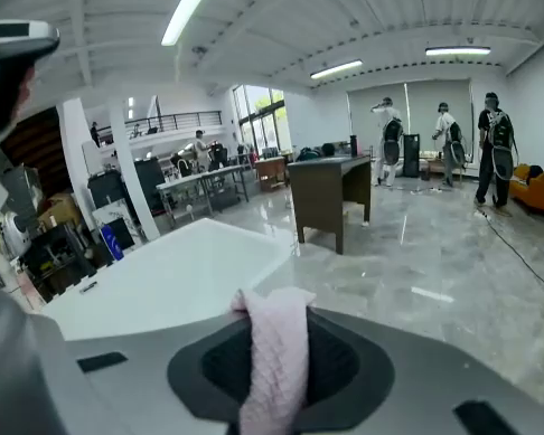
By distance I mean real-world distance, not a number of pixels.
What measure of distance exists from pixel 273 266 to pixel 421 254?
137.8 cm

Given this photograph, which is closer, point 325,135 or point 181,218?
point 181,218

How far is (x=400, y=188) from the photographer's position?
8.929ft

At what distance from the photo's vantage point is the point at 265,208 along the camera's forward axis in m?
3.049

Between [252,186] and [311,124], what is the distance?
128.75 inches

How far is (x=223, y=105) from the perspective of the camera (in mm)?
6480

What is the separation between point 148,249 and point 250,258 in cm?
56.2

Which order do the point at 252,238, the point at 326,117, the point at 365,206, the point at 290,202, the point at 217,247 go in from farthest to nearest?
1. the point at 326,117
2. the point at 290,202
3. the point at 365,206
4. the point at 217,247
5. the point at 252,238

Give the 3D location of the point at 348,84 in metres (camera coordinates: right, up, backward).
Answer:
(2.195, 4.008, -3.993)

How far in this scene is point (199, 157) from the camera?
4.481 m

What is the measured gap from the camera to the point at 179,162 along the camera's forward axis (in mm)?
2808

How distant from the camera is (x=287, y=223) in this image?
227.8 centimetres

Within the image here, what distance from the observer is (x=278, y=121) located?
581.4 cm

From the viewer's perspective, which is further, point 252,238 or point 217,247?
point 217,247

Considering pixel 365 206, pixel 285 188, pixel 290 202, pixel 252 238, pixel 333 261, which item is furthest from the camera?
pixel 285 188

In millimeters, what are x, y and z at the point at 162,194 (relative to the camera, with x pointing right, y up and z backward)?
(-1908, 420, -2694)

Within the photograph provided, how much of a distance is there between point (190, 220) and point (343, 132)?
4977mm

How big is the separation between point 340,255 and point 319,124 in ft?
17.261

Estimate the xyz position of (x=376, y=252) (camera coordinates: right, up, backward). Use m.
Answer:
(0.888, -0.292, -1.261)

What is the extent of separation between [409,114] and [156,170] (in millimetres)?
6177

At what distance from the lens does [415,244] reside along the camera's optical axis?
3.960 feet

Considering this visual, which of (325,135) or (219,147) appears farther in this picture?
(325,135)

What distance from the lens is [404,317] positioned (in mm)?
683
